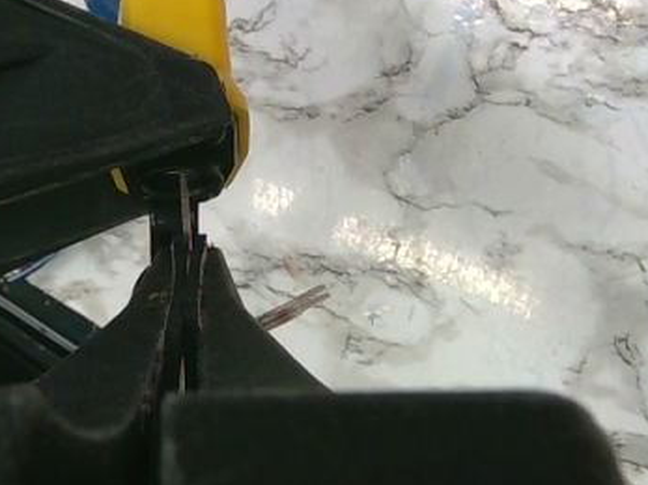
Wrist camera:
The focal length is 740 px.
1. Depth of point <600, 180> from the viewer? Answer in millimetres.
313
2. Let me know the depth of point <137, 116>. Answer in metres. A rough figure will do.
0.13
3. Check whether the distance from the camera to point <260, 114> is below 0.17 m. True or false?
False.
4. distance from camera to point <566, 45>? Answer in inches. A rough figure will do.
12
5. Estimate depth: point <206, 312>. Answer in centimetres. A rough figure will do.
11
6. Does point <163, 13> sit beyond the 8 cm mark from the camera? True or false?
True.
